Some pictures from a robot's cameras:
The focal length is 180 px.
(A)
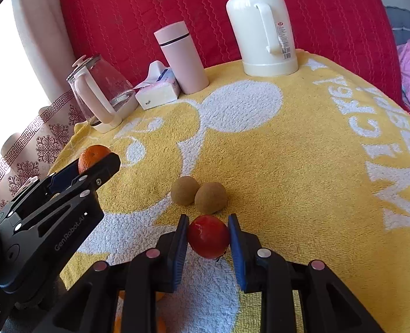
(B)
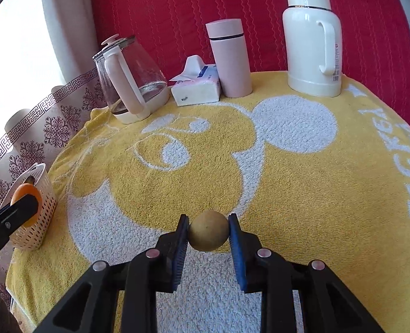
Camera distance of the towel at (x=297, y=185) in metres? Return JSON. {"estimate_m": 0.159}
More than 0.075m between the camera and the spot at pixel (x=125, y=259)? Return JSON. {"estimate": true}
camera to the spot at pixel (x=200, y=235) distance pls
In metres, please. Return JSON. {"estimate_m": 0.103}
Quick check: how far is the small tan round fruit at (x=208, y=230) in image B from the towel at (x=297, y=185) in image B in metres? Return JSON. {"estimate_m": 0.107}
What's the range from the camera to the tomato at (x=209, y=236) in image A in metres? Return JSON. {"estimate_m": 0.103}
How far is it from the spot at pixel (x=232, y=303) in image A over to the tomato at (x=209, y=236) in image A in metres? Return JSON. {"estimate_m": 0.054}
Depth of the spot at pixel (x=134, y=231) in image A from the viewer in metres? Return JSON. {"estimate_m": 0.167}
